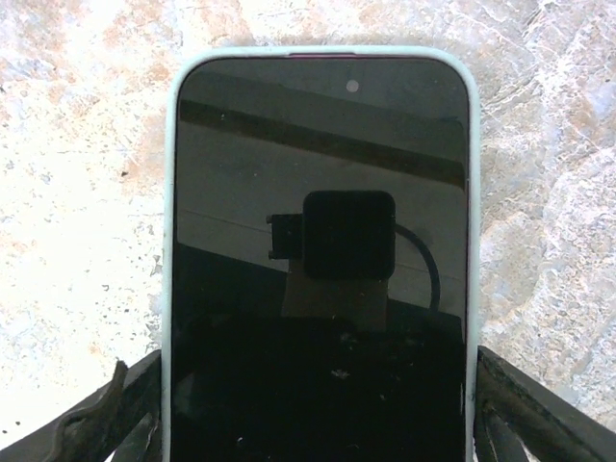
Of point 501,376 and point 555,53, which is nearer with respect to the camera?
point 501,376

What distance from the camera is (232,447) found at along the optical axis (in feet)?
0.293

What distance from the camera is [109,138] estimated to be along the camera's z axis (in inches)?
3.97

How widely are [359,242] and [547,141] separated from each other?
58 mm

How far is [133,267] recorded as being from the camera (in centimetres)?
10.0

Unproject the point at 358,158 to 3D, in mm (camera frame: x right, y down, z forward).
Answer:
(11, -17, 88)

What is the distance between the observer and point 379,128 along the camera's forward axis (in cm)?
8.7

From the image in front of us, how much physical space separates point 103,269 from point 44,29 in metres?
0.068

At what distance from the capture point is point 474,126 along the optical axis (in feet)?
0.288

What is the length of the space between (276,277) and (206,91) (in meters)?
0.048

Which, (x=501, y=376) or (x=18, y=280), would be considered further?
(x=18, y=280)

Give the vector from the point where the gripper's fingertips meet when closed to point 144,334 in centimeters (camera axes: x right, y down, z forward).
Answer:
(-4.6, -0.7, 0.4)

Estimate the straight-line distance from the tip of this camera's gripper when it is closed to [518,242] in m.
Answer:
0.061

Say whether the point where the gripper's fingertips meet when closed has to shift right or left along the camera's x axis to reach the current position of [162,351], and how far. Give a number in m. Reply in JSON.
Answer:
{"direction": "left", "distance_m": 0.038}

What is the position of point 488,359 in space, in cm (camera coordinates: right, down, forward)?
(3.9, 2.9, 8.3)

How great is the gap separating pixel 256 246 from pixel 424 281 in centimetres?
4.0

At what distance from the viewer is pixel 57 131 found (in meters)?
0.101

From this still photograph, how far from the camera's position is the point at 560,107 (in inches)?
3.86

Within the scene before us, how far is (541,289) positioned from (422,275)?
1.40 inches

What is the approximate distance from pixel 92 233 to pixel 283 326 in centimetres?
5.8

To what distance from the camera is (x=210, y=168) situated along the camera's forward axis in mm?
91

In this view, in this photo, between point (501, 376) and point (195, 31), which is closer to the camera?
point (501, 376)

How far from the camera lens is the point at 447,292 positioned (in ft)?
0.288

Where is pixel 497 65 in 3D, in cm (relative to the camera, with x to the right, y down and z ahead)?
(4.9, -4.4, 9.9)
